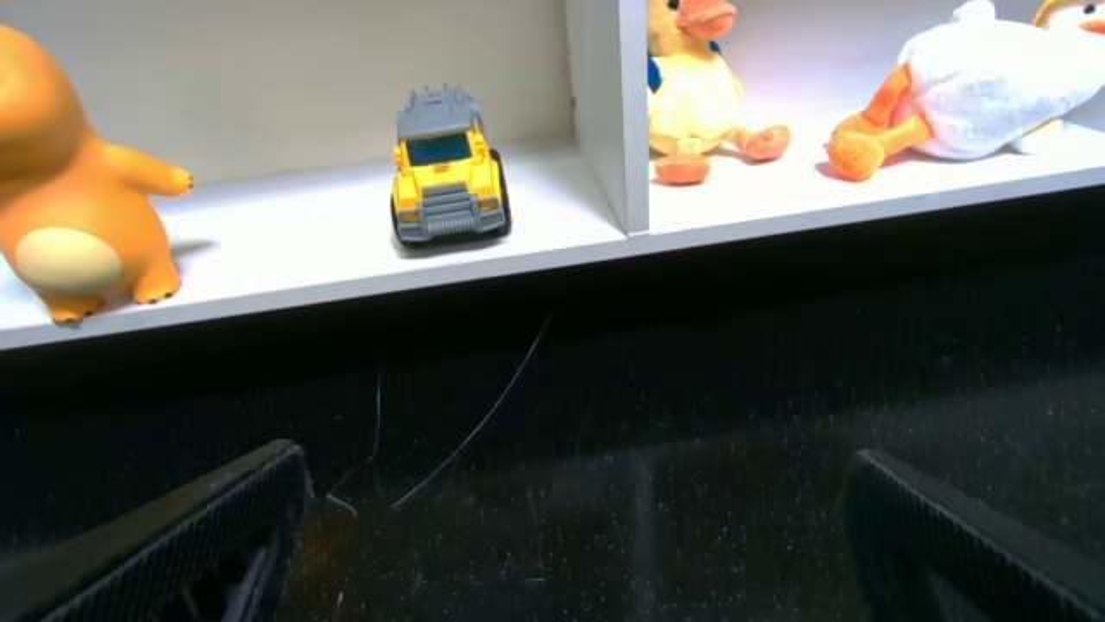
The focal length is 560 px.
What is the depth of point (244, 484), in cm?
8.2
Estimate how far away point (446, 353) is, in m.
0.39
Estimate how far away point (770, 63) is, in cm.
42.6
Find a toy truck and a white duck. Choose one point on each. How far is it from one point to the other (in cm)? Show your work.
Toy truck: at (451, 199), depth: about 28.9 cm
White duck: at (979, 88), depth: about 30.3 cm
Offset across the image: about 29.3 cm
Depth offset = 30.3 - 28.9 = 1.4 cm
Distance = sqrt(offset across the image^2 + depth offset^2) = sqrt(29.3^2 + 1.4^2) = 29.3 cm
